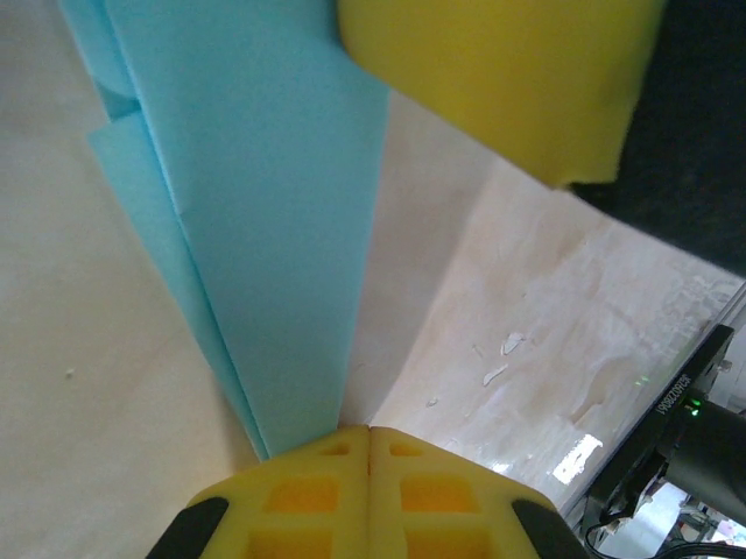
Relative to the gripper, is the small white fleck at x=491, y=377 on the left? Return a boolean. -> False
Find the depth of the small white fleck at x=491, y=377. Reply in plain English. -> The distance between the camera and the small white fleck at x=491, y=377 comes out to 126 millimetres.
